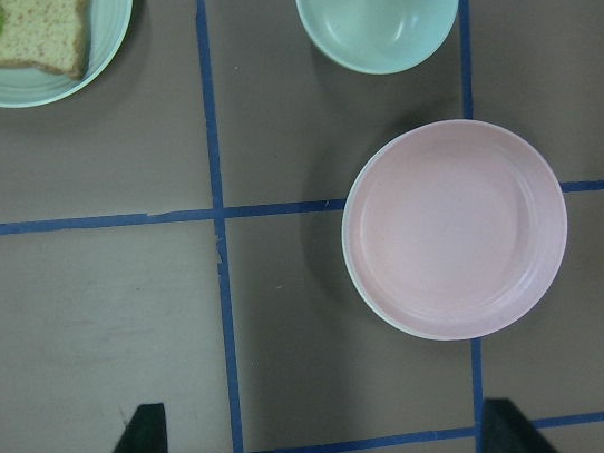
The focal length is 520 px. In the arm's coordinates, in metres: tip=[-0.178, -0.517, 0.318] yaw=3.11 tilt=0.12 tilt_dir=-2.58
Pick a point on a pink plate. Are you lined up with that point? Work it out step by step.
Pink plate: pixel (454, 225)
Going straight down, the gripper lands at: (262, 273)
Offset right in the image ≈ 0.184 m
Offset up in the image ≈ 0.041 m
Image right, in the arm's axes = (cos(yaw), sin(yaw)) = (cos(3.11), sin(3.11)) = (-1.000, 0.032)
Image up, in the arm's axes = (-sin(yaw), cos(yaw)) = (-0.032, -1.000)
Move = offset right × image right + offset up × image up = 0.184 × (-1.000, 0.032) + 0.041 × (-0.032, -1.000) = (-0.185, -0.035) m
Target = tip + move = (-0.178, -0.517) + (-0.185, -0.035) = (-0.363, -0.552) m
Length of the move = √((-0.185)² + (-0.035)²) = 0.188 m
Lined up (within 0.02 m)? 0.188 ≥ 0.02, so no
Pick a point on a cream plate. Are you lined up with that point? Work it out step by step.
Cream plate: pixel (1, 87)
Going straight down, the gripper lands at: (262, 273)
Offset right in the image ≈ -0.221 m
Offset up in the image ≈ 0.171 m
Image right, in the arm's axes = (cos(yaw), sin(yaw)) = (cos(3.11), sin(3.11)) = (-1.000, 0.032)
Image up, in the arm's axes = (-sin(yaw), cos(yaw)) = (-0.032, -1.000)
Move = offset right × image right + offset up × image up = -0.221 × (-1.000, 0.032) + 0.171 × (-0.032, -1.000) = (0.216, -0.178) m
Target = tip + move = (-0.178, -0.517) + (0.216, -0.178) = (0.038, -0.695) m
Length of the move = √(0.216² + (-0.178)²) = 0.280 m
Lined up (within 0.02 m)? 0.280 ≥ 0.02, so no
